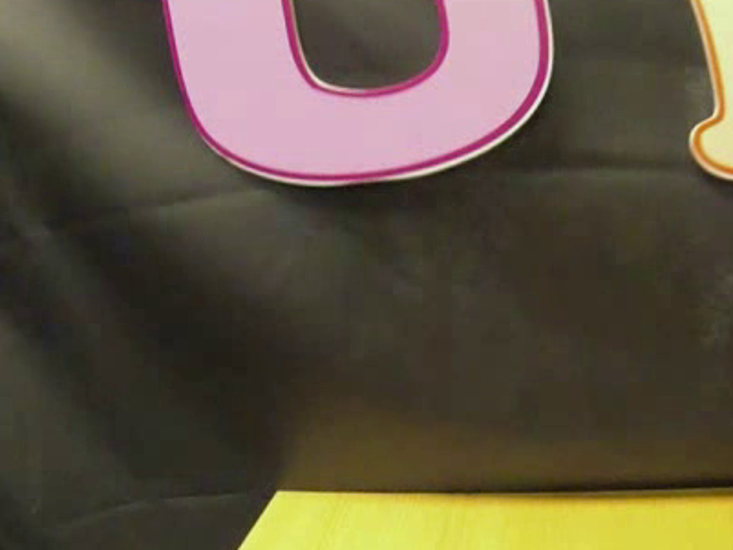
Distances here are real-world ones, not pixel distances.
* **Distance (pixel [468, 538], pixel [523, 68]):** 42 cm
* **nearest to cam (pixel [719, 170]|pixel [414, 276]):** pixel [719, 170]
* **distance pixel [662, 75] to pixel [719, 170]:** 8 cm
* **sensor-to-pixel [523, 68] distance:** 36 cm
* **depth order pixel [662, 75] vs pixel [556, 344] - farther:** pixel [556, 344]
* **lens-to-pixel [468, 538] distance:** 44 cm
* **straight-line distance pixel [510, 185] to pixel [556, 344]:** 14 cm
